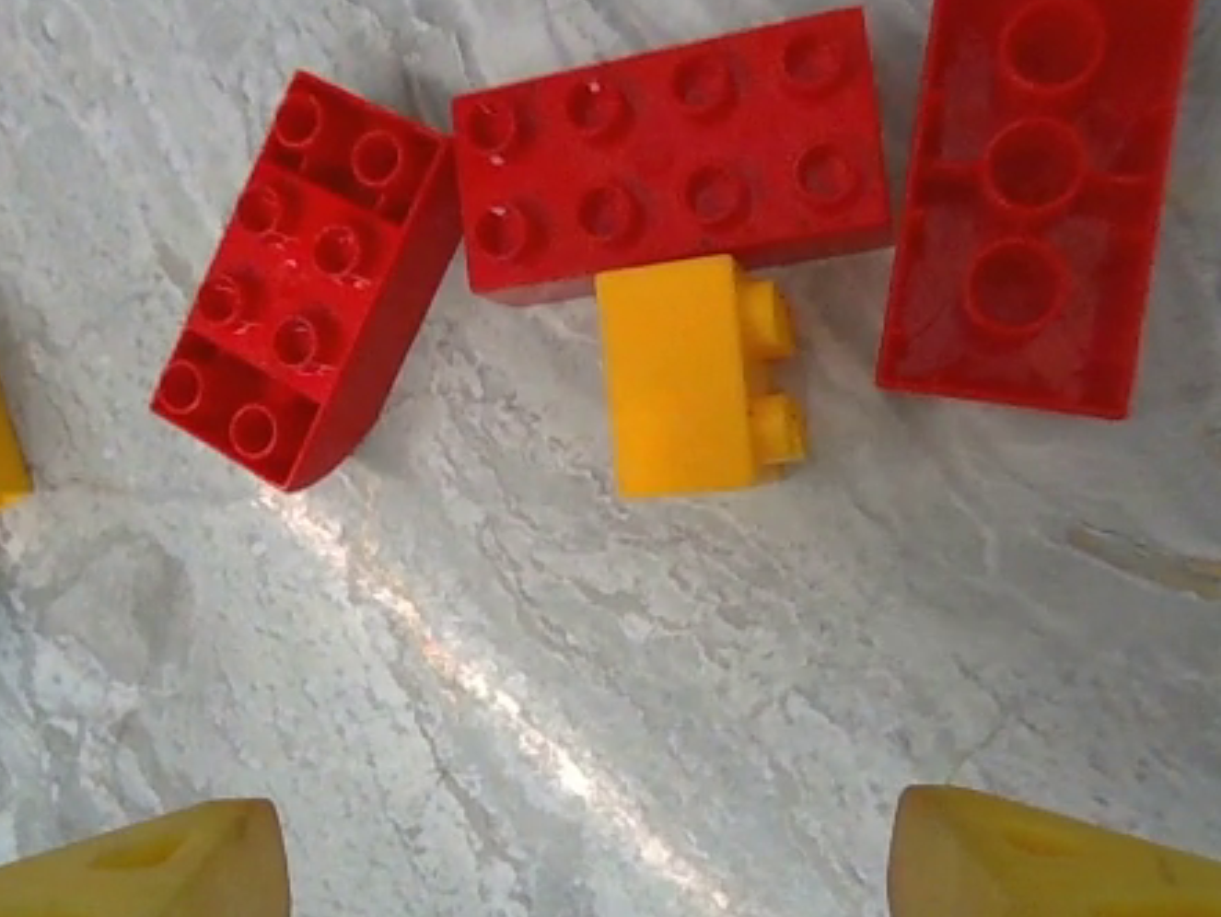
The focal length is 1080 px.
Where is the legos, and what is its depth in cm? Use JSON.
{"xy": [675, 156], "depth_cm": 15.8}
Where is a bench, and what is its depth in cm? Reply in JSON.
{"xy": [603, 741], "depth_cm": 18.0}
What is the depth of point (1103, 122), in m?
0.14
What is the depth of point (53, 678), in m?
0.21
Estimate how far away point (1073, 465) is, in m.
0.16
